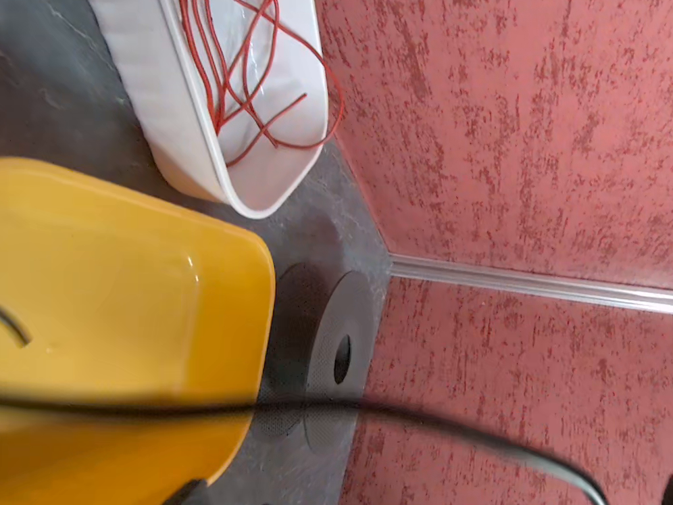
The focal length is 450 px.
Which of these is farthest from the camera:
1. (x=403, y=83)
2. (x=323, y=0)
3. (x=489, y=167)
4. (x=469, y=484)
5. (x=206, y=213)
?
(x=469, y=484)

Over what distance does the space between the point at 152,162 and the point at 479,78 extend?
32.2 cm

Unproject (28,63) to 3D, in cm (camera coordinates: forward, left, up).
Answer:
(26.9, 15.1, 9.0)

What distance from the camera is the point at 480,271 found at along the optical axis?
3.003ft

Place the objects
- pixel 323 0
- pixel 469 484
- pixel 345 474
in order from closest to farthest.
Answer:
pixel 323 0, pixel 469 484, pixel 345 474

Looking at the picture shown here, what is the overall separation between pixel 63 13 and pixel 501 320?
0.818 metres

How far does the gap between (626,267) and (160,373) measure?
740mm

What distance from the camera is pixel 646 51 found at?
36.2 centimetres

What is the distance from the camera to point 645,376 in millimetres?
764

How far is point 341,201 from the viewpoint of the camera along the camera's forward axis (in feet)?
2.156

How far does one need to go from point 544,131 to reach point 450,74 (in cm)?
13.2

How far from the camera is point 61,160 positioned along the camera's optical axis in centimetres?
29.2

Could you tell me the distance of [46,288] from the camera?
0.290m

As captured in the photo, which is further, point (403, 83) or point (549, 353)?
point (549, 353)

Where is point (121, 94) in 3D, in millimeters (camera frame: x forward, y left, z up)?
(320, 129, 93)

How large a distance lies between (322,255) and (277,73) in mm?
260

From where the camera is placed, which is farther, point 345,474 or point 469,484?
point 345,474

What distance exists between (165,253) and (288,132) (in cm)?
14.4

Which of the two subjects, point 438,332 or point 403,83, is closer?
point 403,83

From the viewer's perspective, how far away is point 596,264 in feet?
2.498

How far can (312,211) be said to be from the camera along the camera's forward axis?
0.580 m

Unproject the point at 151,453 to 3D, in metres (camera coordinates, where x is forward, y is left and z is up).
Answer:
(0.347, 0.119, -0.127)

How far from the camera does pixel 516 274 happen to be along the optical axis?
2.922 ft
